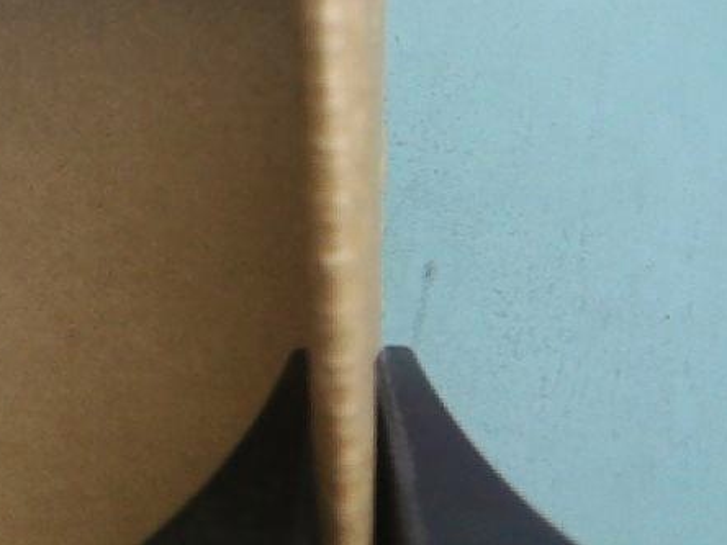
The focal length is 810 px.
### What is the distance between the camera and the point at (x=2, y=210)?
0.163 m

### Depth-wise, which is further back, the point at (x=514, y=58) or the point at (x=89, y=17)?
The point at (x=514, y=58)

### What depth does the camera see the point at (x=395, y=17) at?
0.482 m

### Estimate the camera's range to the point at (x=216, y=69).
0.153 m

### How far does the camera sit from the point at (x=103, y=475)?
0.182 m

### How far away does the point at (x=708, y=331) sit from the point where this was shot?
0.451 m

